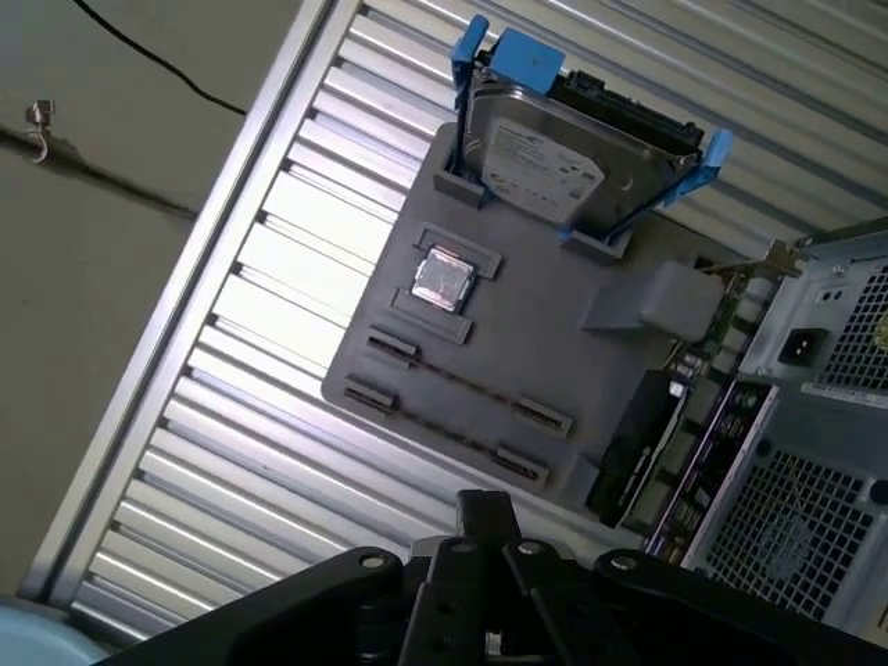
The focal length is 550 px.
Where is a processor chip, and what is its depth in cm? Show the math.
Pixel: (441, 280)
Endpoints: (418, 267), (466, 291)
Size in the image = √((466 - 418)² + (291 - 267)²) = 54 px
True size ≈ 3.5 cm
Depth = focal length · true size / size in the image = 550 · 3.5 / 54 = 35.6 cm
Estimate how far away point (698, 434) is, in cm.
37.7
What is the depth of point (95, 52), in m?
1.127
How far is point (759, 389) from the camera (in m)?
0.332
